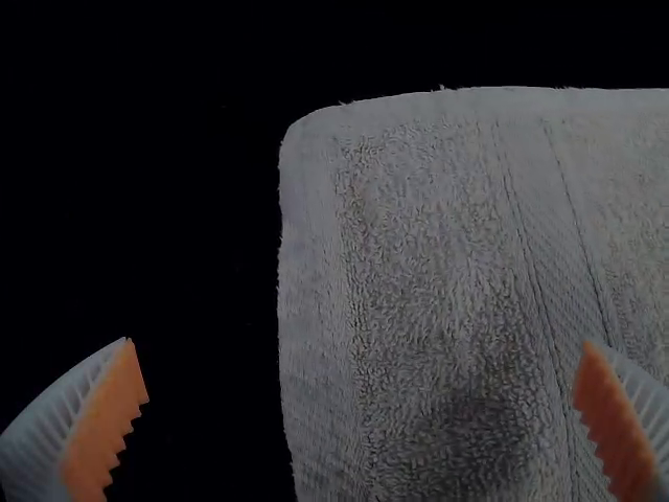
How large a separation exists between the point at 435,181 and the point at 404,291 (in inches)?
1.37

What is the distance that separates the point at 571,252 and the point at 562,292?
0.013m

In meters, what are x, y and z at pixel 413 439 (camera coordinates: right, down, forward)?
(0.012, 0.043, 0.133)

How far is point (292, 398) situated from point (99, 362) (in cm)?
4.9

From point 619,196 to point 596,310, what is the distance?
0.130ft

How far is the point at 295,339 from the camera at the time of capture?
144 mm

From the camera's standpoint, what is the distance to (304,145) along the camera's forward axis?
17.0 centimetres

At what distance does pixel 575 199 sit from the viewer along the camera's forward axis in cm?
16.0

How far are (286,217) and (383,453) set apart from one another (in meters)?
0.070

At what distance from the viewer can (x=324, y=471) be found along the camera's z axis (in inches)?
5.14

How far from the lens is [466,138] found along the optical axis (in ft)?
0.556

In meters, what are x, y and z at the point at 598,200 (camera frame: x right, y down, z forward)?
(0.070, -0.018, 0.160)

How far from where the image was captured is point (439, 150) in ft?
0.550

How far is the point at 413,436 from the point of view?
0.133m

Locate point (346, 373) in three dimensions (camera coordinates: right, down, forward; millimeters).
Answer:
(-5, 28, 140)

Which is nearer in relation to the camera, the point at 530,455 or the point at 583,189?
the point at 530,455

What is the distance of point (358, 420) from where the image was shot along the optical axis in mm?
135

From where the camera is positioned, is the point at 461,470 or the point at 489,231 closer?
the point at 461,470

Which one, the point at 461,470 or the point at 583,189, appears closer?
the point at 461,470

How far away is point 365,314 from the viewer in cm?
14.7

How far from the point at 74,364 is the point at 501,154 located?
14.0 centimetres
